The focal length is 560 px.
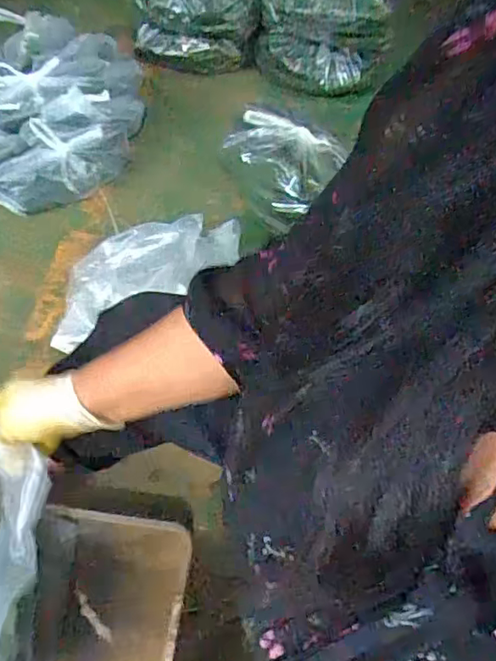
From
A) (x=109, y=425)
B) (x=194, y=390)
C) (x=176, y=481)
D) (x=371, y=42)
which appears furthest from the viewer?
(x=371, y=42)

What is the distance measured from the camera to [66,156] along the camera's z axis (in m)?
1.231

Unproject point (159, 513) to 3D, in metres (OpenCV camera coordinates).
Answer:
(-0.135, 0.279, 0.869)

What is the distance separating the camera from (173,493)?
893 millimetres

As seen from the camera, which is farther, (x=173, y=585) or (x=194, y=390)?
(x=173, y=585)

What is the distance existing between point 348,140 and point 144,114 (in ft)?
1.904

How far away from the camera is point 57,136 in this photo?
1.230 m

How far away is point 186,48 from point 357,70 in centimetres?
50.5

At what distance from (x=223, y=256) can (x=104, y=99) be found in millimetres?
541

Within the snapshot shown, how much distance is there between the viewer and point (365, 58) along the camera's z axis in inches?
62.78

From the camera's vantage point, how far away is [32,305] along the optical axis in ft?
3.541

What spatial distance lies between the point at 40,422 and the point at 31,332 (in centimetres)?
60.4

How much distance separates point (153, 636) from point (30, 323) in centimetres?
62.2

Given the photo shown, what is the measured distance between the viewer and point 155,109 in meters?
1.521

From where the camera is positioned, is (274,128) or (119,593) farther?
(274,128)

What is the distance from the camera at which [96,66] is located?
131.6 centimetres

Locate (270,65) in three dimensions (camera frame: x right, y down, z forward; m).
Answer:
(0.064, -0.766, 1.576)

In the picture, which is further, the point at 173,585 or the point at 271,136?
the point at 271,136

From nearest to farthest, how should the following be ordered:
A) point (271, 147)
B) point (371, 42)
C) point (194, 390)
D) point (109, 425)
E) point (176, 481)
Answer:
1. point (194, 390)
2. point (109, 425)
3. point (176, 481)
4. point (271, 147)
5. point (371, 42)

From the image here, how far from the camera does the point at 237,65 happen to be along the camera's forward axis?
159.7cm

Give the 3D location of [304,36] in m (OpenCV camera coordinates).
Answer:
(0.158, -0.821, 1.519)

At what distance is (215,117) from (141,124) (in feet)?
0.826

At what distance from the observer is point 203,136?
1.549m
